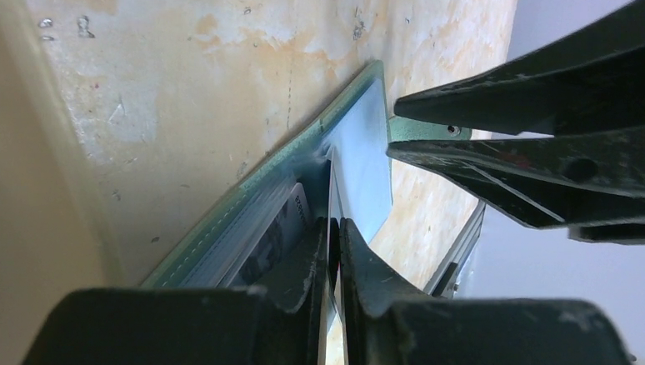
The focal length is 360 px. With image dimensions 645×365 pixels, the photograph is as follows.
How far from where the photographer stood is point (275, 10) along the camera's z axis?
4.58 inches

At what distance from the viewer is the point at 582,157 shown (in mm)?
109

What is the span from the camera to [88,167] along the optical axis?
0.267 feet

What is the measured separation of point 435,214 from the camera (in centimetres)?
36.6

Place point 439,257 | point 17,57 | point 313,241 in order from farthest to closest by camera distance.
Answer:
point 439,257, point 313,241, point 17,57

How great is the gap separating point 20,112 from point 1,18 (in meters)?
0.02

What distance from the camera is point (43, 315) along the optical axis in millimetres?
81

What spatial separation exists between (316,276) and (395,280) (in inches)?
0.74

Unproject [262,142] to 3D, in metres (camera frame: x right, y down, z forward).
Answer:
(-0.021, -0.014, 0.127)

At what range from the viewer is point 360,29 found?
0.532 ft

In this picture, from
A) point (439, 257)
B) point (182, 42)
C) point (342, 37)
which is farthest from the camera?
point (439, 257)

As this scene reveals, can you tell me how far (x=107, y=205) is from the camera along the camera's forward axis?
0.09 m

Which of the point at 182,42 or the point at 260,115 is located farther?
the point at 260,115

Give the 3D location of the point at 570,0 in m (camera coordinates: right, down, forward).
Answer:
(0.363, -0.266, 0.507)

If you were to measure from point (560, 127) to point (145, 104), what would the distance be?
0.15 metres

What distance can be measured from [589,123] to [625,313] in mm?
657

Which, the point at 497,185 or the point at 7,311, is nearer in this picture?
the point at 7,311

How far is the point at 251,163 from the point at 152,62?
4.6 cm

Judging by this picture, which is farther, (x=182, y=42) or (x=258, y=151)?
(x=258, y=151)

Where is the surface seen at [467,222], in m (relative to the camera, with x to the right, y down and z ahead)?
(0.237, 0.066, 0.582)

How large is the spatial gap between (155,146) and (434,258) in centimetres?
37.9

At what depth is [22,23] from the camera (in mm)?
66

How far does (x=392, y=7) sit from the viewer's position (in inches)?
7.24
